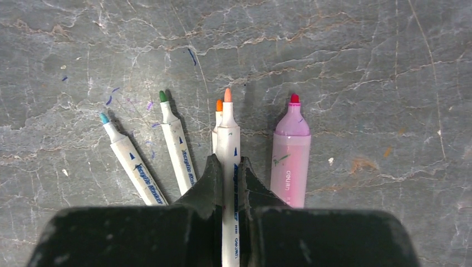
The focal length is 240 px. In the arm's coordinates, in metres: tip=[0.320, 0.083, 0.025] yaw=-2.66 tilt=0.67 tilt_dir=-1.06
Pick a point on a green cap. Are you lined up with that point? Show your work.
Green cap: at (162, 97)
Spot straight below the gripper: (233, 153)
Offset right in the picture ≈ -0.044 m
Offset up in the picture ≈ 0.039 m
Picture right, in the arm's axes = (cos(yaw), sin(yaw)) = (cos(-2.66), sin(-2.66)) = (-0.886, -0.463)
Picture up, in the arm's axes = (-sin(yaw), cos(yaw)) = (0.463, -0.886)
Move = offset right × picture right + offset up × picture up = -0.044 × (-0.886, -0.463) + 0.039 × (0.463, -0.886) = (0.057, -0.014) m
Goal = tip + move = (0.320, 0.083) + (0.057, -0.014) = (0.377, 0.069) m
Length of the move = √(0.057² + (-0.014)²) = 0.059 m
Lined up (within 0.02 m)? 0.059 ≥ 0.02, so no
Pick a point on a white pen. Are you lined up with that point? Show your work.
White pen: at (122, 146)
Spot straight below the gripper: (233, 153)
Offset right in the picture ≈ -0.073 m
Offset up in the picture ≈ 0.007 m
Picture right, in the arm's axes = (cos(yaw), sin(yaw)) = (cos(-2.66), sin(-2.66)) = (-0.886, -0.463)
Picture up, in the arm's axes = (-sin(yaw), cos(yaw)) = (0.463, -0.886)
Move = offset right × picture right + offset up × picture up = -0.073 × (-0.886, -0.463) + 0.007 × (0.463, -0.886) = (0.068, 0.028) m
Goal = tip + move = (0.320, 0.083) + (0.068, 0.028) = (0.388, 0.111) m
Length of the move = √(0.068² + 0.028²) = 0.074 m
Lined up (within 0.02 m)? 0.074 ≥ 0.02, so no
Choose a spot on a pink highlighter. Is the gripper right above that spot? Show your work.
Pink highlighter: at (292, 136)
Spot straight below the gripper: (233, 153)
Offset right in the picture ≈ 0.037 m
Offset up in the picture ≈ 0.015 m
Picture right, in the arm's axes = (cos(yaw), sin(yaw)) = (cos(-2.66), sin(-2.66)) = (-0.886, -0.463)
Picture up, in the arm's axes = (-sin(yaw), cos(yaw)) = (0.463, -0.886)
Move = offset right × picture right + offset up × picture up = 0.037 × (-0.886, -0.463) + 0.015 × (0.463, -0.886) = (-0.026, -0.030) m
Goal = tip + move = (0.320, 0.083) + (-0.026, -0.030) = (0.294, 0.053) m
Length of the move = √((-0.026)² + (-0.030)²) = 0.040 m
Lined up (within 0.02 m)? 0.040 ≥ 0.02, so no
